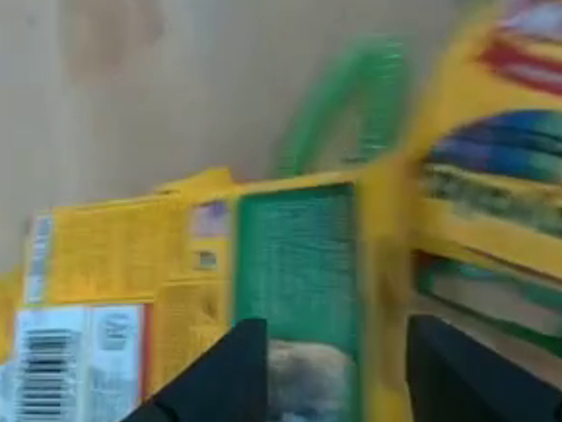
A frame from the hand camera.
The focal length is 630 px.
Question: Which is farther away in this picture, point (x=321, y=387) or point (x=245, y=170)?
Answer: point (x=245, y=170)

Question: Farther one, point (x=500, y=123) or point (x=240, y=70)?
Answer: point (x=240, y=70)

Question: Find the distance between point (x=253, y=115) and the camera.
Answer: 0.194 m

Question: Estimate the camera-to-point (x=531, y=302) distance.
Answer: 0.143 m

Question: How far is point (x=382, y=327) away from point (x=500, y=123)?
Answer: 0.055 m

